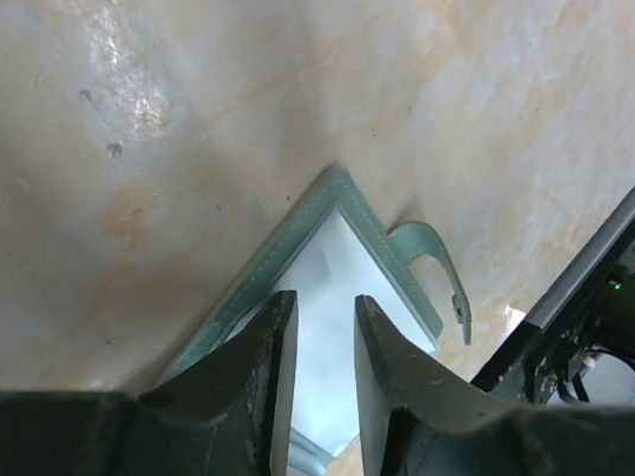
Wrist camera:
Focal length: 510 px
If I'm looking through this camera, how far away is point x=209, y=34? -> Approx. 11.0 cm.
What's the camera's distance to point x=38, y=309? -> Approx. 10.6 cm.
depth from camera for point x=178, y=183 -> Approx. 11.8 cm.
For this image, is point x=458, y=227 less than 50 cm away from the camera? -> Yes.
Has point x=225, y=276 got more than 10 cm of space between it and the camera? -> Yes.
